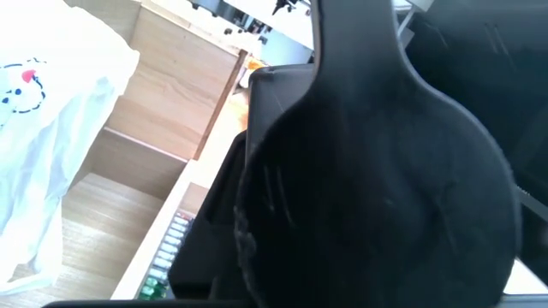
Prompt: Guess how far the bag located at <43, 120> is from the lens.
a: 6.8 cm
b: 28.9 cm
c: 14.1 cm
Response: b

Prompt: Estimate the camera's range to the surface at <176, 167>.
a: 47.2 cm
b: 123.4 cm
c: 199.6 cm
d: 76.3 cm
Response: d

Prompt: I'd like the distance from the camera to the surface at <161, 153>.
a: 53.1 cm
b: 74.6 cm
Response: b

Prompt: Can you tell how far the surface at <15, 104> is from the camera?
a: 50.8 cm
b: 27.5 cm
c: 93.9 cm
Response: b

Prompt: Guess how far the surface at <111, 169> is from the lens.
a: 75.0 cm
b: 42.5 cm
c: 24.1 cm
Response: a

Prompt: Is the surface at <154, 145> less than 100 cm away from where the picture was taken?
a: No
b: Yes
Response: b

